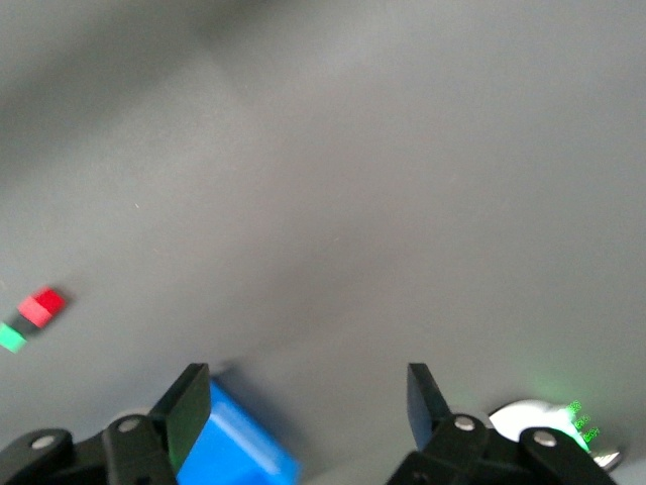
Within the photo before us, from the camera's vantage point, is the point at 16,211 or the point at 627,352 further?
the point at 627,352

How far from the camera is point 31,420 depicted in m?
0.697

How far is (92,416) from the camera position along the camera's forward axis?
69.5 cm

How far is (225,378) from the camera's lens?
668mm

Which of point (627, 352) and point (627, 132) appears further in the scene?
point (627, 352)

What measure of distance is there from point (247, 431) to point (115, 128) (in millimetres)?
512

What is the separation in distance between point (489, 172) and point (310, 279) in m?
0.303

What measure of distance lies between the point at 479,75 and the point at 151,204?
0.483 metres

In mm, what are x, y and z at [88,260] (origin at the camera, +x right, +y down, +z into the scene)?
(-361, 25, 590)

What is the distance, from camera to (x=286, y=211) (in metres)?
0.566

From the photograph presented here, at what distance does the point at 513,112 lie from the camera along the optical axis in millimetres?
522

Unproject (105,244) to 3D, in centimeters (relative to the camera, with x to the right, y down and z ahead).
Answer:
(-33.0, 0.0, 58.1)

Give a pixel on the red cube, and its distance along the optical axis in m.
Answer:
(43, 303), 0.597 m

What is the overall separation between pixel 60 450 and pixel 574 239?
2.174 feet

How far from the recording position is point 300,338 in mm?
642

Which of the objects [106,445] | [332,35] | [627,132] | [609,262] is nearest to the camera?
[106,445]

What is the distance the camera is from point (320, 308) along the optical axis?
0.622 m

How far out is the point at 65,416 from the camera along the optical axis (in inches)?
27.33
